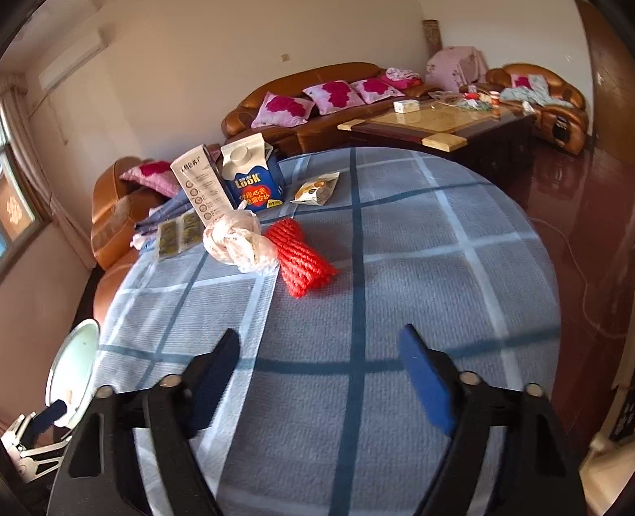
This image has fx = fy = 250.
For the log: distance between the surface at (x=274, y=303) and the surface at (x=185, y=389) (cm)? Number only.
16.5
Where along the depth axis is the surface at (x=435, y=313), counting from the camera (cm)? Number only.
17.0
Which has the larger depth value, the surface at (x=147, y=234) or the surface at (x=338, y=257)?
surface at (x=147, y=234)
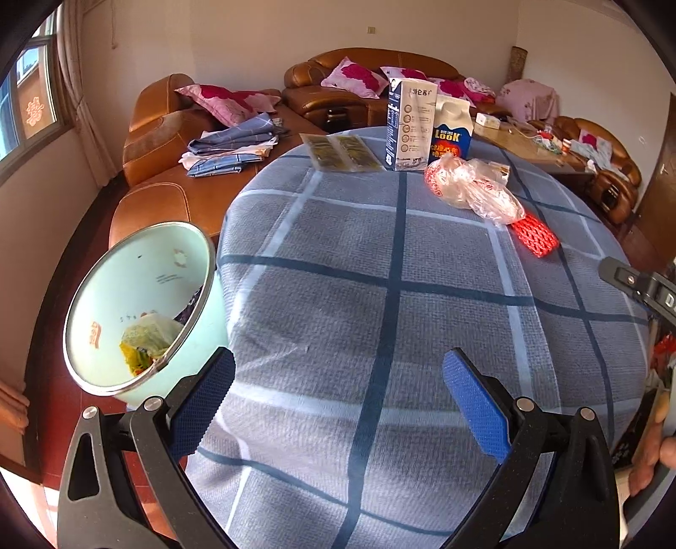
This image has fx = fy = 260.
For the log: distance between the surface at (x=382, y=111) and the surface at (x=133, y=311) (cm)? Number only.
192.9
Where along the depth axis is the surface at (x=133, y=311), counting from the camera (cm)? Number only.
29.9
Which has the larger depth value, the surface at (x=435, y=187) or the surface at (x=382, y=111)?
surface at (x=382, y=111)
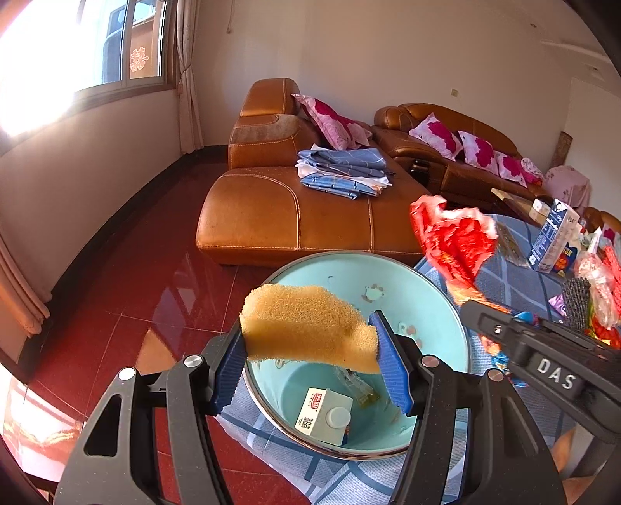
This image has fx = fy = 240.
For the log: distance between the surface at (x=245, y=269) and the surface at (x=252, y=298) (cm)? Number only.
102.8
Where along the depth axis is the surface at (x=141, y=206), counting from the camera (cm)? Number only.
149.3
Which has the larger depth value, the surface at (x=222, y=441) or the surface at (x=246, y=380)?
surface at (x=222, y=441)
